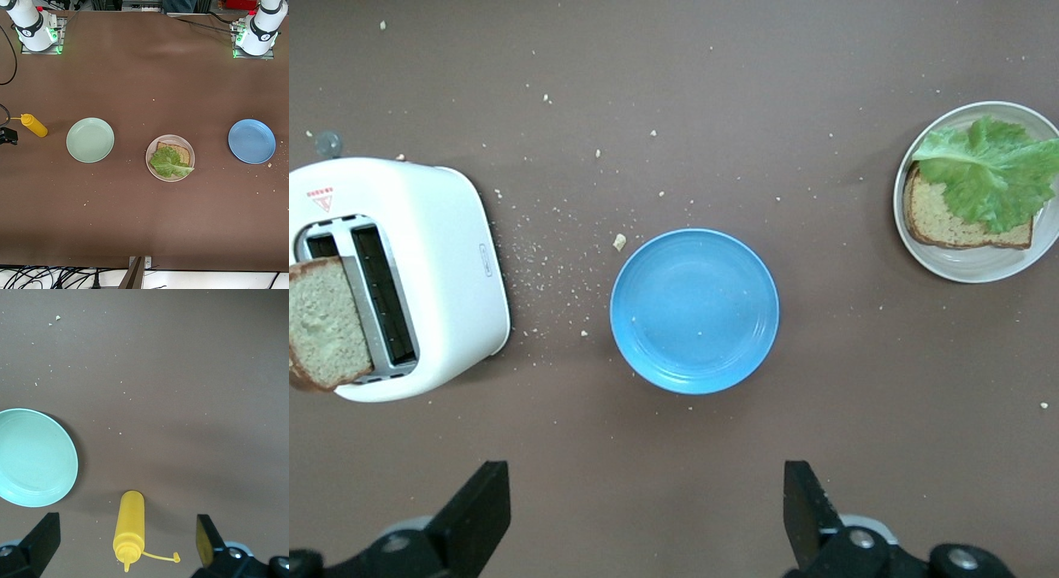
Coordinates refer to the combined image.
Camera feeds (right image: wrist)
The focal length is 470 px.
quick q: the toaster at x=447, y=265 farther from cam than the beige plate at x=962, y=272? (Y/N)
N
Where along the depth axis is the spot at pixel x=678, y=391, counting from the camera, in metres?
Maybe 0.56 metres.
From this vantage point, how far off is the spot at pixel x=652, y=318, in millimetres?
Depth: 569 millimetres.
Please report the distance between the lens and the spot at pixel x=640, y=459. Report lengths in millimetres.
605 millimetres from the camera.
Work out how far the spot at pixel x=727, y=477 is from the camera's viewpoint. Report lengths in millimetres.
Its depth is about 604 millimetres.
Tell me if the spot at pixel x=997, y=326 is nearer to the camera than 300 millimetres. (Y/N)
N
